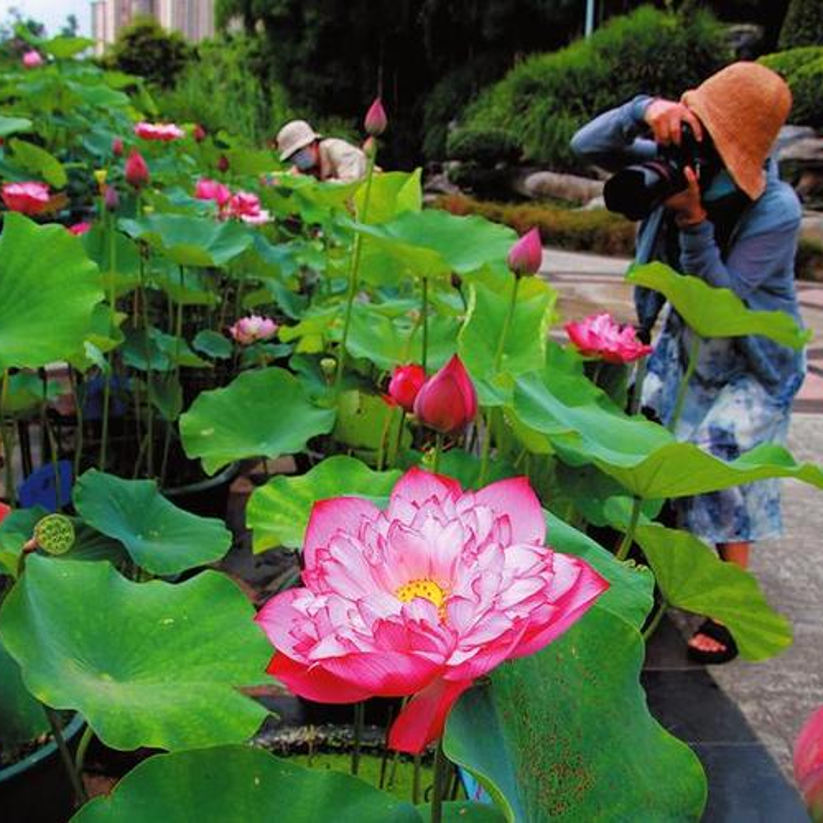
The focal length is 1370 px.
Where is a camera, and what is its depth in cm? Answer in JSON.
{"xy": [659, 176], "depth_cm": 315.8}
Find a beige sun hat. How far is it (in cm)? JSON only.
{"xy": [743, 119], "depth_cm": 323.3}
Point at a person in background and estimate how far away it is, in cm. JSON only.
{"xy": [734, 260], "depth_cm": 343.2}
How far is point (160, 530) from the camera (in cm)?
232.3
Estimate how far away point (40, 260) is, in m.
2.359
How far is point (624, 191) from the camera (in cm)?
311.5
